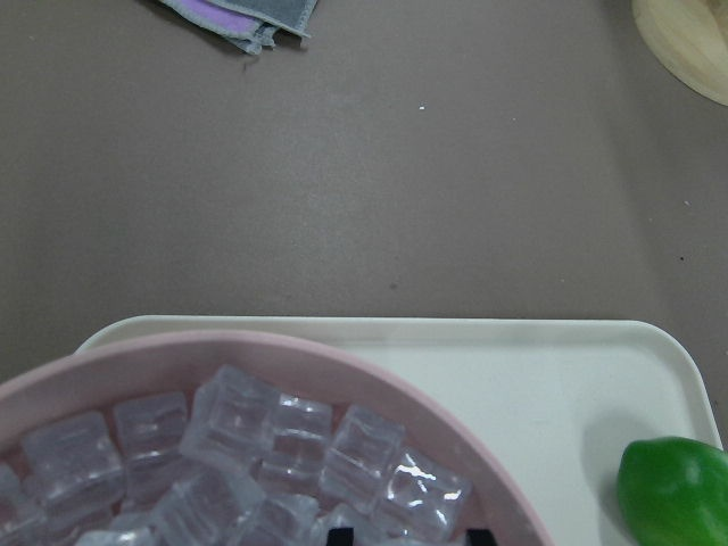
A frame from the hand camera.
At its longest, the ice located at (x=367, y=440) measures roughly 1 inch.
